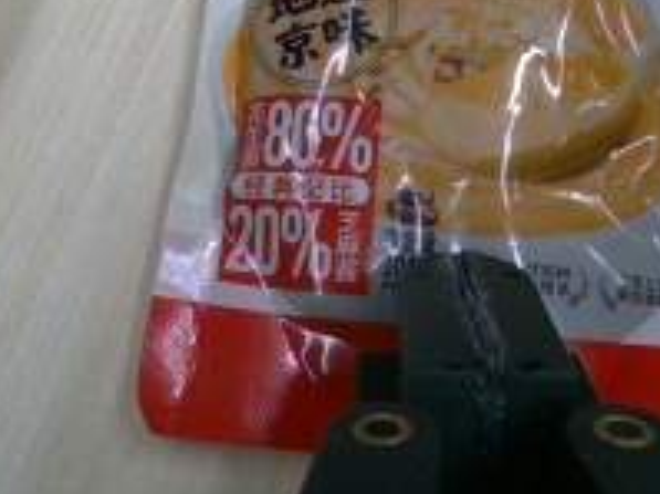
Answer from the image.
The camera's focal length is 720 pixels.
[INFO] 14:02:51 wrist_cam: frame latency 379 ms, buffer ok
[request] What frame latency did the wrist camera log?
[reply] 379 ms
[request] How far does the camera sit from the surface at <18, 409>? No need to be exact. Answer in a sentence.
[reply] It's about 11 cm away.
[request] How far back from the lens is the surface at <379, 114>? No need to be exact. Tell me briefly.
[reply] Depth: 11 cm.
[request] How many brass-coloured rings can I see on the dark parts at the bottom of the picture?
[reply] Two
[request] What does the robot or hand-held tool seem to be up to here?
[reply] It seems to be reaching for or gripping a food packet lying on a pale surface.
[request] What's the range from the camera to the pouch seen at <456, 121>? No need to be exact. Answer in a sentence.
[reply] It's roughly 11 cm from the lens.
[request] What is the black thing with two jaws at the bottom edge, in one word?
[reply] Gripper
